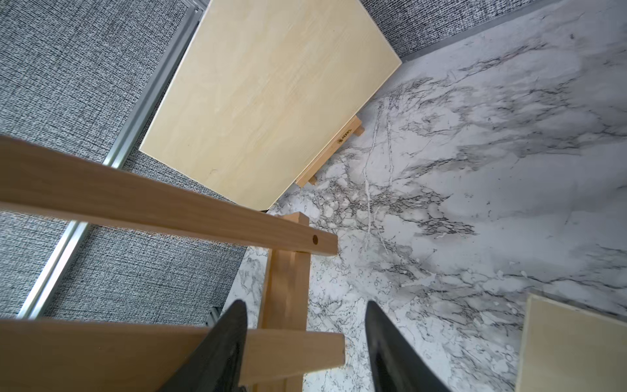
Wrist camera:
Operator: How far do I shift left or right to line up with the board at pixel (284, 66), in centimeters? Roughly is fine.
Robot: left: 4 centimeters
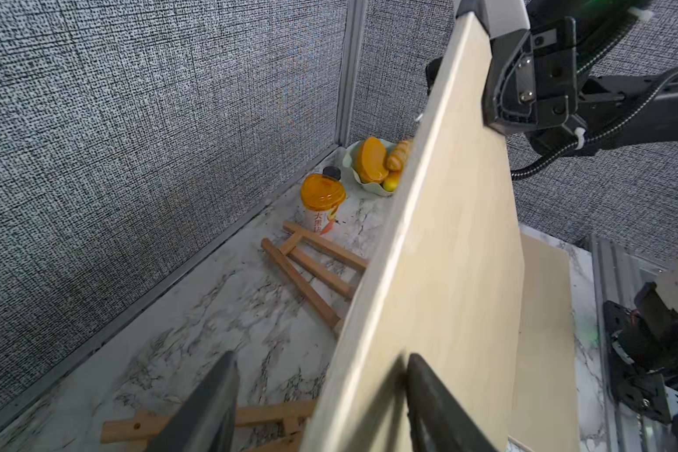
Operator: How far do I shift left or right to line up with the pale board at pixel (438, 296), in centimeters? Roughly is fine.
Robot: right: 5 centimeters
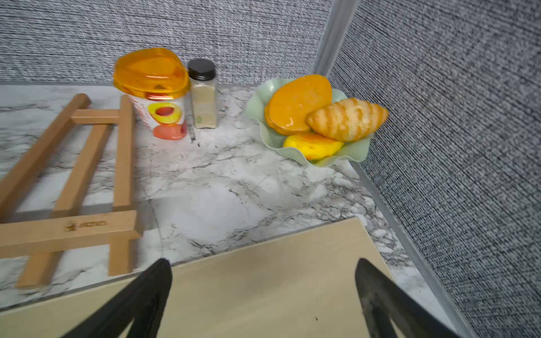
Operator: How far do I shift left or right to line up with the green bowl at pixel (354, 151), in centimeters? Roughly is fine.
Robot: right: 15 centimeters
